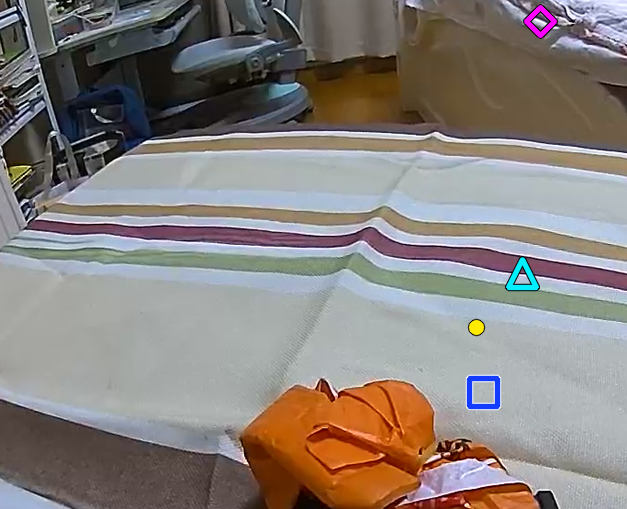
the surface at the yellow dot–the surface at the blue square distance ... 1.2 inches
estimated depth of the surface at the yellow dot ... 7.2 inches
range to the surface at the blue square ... 6.2 inches
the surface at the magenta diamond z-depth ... 33.7 inches
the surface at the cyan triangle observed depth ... 8.0 inches
